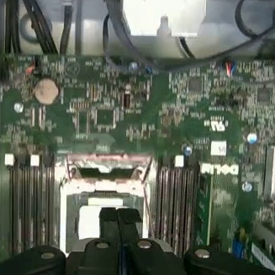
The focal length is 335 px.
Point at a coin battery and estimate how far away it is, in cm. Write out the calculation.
Pixel: (47, 89)
Opposite edges: (37, 99), (55, 82)
Apparent span = sqrt((55 - 37)^2 + (99 - 82)^2) = 25 px
True span: about 2.0 cm
Depth = focal length * true span / apparent span = 335 * 2.0 / 25 = 26.8 cm
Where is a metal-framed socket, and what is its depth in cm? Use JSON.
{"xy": [104, 170], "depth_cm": 27.7}
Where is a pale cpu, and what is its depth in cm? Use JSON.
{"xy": [88, 217], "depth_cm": 27.7}
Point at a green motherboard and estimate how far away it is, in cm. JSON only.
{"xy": [183, 107], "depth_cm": 28.0}
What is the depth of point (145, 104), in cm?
28.0
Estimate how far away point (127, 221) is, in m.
0.138
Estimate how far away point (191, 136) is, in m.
0.282
